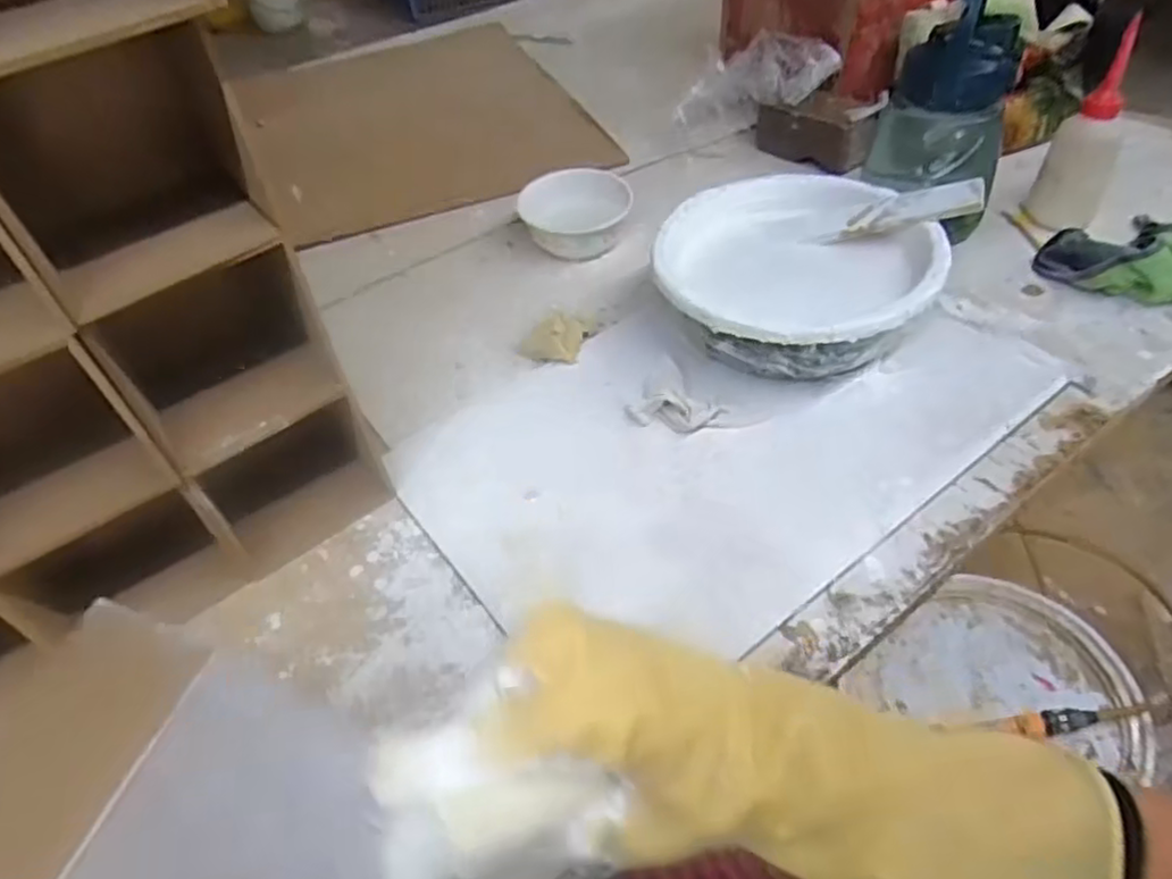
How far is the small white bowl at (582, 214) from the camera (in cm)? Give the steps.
Opposite edges: (516, 205), (632, 205)
True size ≈ 11.7 cm
Apparent size = 632 - 516 = 116 px
Focal length ≈ 760 px
Distance = focal length × true size / apparent size = 760 × 11.7 / 116 = 76.7 cm
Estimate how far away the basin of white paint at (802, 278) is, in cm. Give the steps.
Opposite edges: (651, 264), (951, 264)
True size ≈ 24.6 cm
Apparent size = 951 - 651 = 300 px
Distance = focal length × true size / apparent size = 760 × 24.6 / 300 = 62.3 cm
